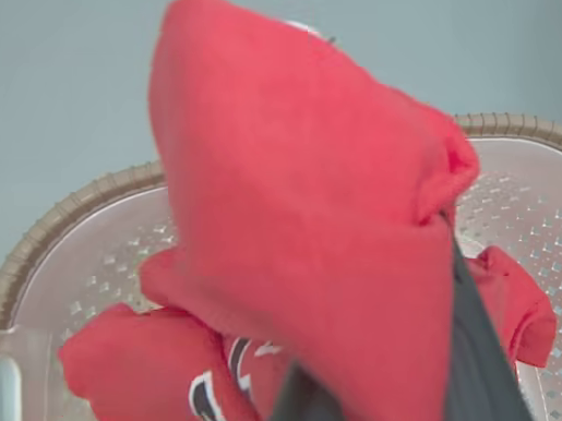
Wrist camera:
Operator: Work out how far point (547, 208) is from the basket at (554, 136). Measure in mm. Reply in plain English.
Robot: 46 millimeters
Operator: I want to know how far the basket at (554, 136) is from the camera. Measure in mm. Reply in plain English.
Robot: Looks like 235 millimeters.
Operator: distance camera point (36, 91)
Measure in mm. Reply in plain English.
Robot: Close to 435 millimeters.
